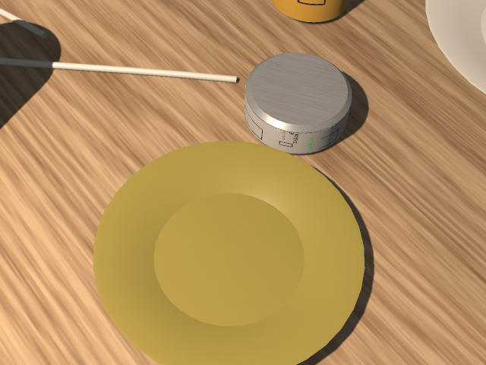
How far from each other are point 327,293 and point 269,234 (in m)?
0.063

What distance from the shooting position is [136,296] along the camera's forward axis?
1.534 feet

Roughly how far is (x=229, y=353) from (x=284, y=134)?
0.174 m

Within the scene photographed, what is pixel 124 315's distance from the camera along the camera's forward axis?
17.94 inches

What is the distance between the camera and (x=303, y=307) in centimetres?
46.9

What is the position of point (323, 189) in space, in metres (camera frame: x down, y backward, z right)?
(0.005, -0.518, 0.060)

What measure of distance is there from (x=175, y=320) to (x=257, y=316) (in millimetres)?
56

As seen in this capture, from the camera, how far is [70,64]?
0.594 meters

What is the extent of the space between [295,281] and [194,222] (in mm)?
86

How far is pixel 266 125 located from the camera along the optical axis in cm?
53.5

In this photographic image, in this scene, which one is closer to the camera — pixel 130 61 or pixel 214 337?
pixel 214 337

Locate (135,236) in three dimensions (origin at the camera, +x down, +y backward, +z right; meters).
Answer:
(0.039, -0.495, -0.076)

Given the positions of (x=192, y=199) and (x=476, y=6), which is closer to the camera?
(x=192, y=199)

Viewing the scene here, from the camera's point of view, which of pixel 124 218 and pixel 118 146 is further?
pixel 118 146

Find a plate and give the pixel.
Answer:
(228, 257)

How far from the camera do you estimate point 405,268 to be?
49.9 cm

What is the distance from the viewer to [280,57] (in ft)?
1.859

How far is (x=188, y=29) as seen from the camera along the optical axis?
0.632m
